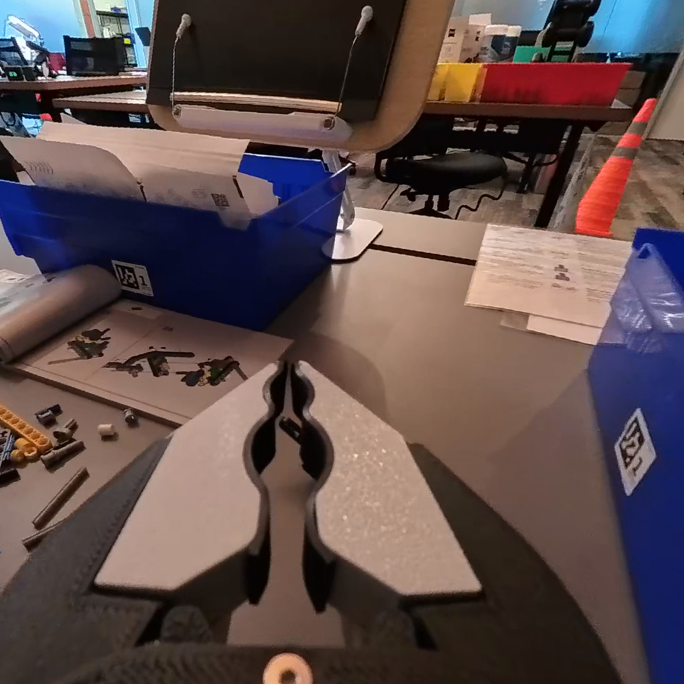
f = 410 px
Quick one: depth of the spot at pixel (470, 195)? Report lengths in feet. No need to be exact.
Approximately 12 feet.
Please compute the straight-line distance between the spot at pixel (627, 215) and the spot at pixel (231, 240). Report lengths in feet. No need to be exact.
Approximately 13 feet.
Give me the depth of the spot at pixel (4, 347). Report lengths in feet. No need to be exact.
Approximately 1 foot.
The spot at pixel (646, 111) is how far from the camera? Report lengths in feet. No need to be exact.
Approximately 9 feet.
